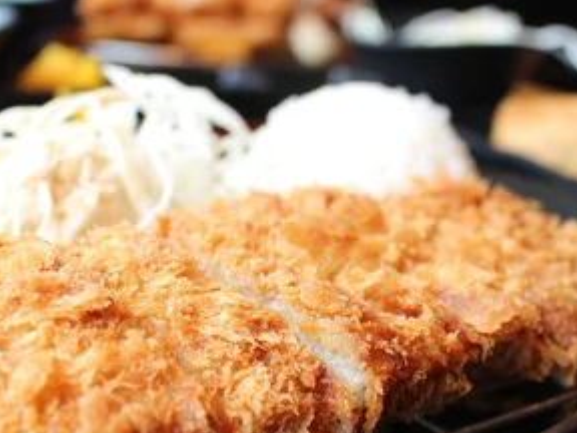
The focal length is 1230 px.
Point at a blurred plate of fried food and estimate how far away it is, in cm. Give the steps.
Pixel: (217, 27)
Opposite edges: (77, 7), (345, 45)
Apparent span = sqrt((345 - 77)^2 + (45 - 7)^2) = 271 px
Physical span ≈ 15.9 cm
Depth = focal length * physical span / apparent span = 1230 * 15.9 / 271 = 72.2 cm
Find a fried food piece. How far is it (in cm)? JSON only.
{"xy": [229, 345], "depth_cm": 29.3}
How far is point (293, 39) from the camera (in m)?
0.74
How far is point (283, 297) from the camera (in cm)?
31.0
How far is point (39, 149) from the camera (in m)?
0.37
